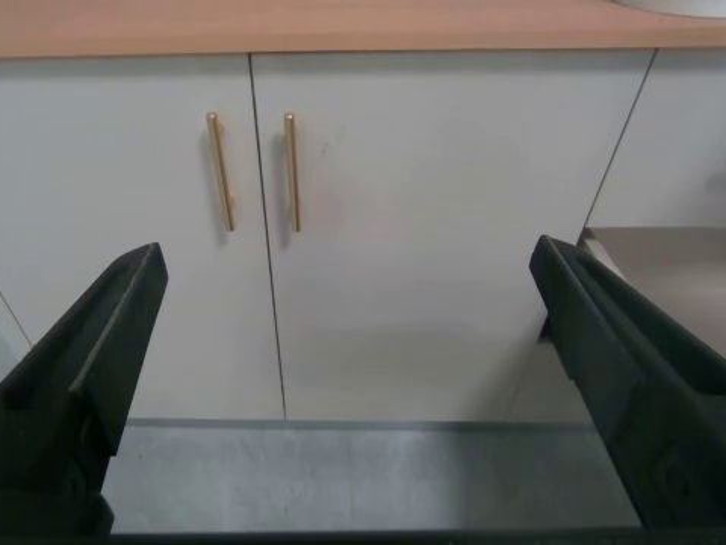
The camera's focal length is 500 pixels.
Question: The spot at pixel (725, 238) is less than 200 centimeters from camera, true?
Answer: yep

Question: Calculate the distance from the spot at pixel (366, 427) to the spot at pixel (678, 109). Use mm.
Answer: About 705 millimeters, straight-line.

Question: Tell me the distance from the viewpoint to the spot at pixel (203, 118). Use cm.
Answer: 49.8 centimeters, roughly.

